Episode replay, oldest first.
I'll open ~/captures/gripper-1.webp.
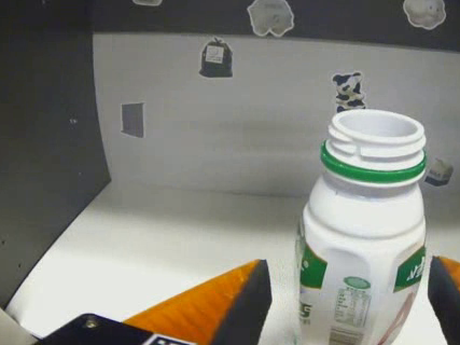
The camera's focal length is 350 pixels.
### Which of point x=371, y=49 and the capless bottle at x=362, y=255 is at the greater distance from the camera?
Point x=371, y=49

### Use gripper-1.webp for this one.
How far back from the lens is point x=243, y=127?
377 millimetres

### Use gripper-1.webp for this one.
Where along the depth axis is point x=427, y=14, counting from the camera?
268 millimetres

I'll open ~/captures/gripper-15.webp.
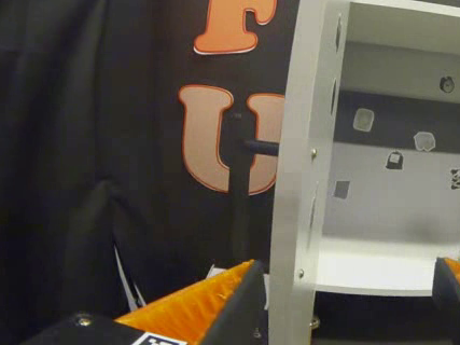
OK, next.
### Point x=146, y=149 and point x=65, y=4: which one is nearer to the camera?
Point x=65, y=4

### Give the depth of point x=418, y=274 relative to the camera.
475 millimetres

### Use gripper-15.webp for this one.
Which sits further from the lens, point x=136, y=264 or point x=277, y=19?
Point x=136, y=264

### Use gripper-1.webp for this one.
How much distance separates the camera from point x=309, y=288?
135 millimetres

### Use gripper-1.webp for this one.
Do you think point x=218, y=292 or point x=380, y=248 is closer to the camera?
Point x=380, y=248

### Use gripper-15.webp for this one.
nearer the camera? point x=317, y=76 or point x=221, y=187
Point x=317, y=76

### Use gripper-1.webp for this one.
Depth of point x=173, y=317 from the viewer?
114 millimetres

